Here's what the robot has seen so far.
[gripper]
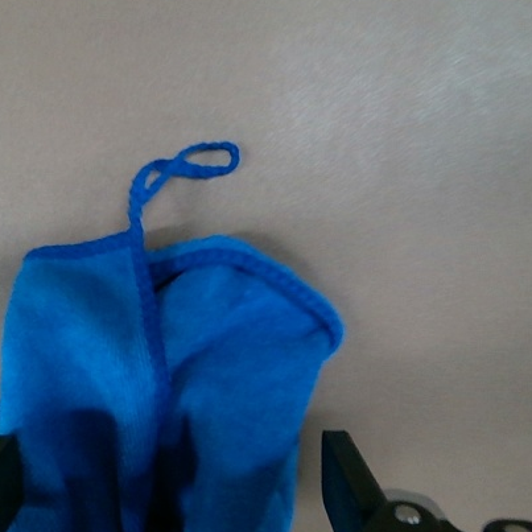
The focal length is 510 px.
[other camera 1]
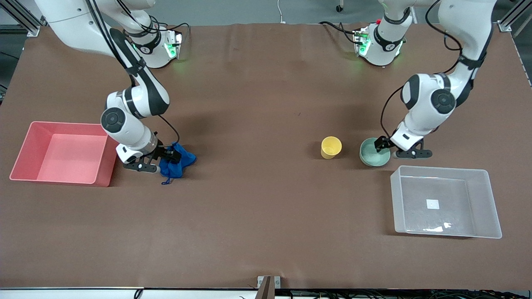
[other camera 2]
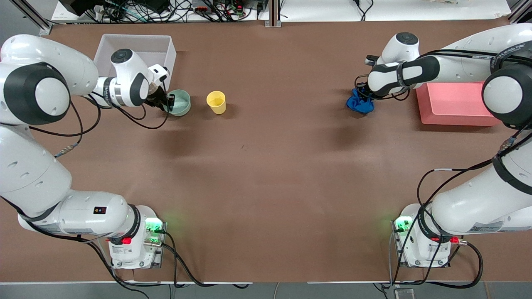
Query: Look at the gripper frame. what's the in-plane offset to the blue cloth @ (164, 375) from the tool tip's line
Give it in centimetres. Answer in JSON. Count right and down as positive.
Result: {"right_cm": -0.1, "down_cm": -2.8}
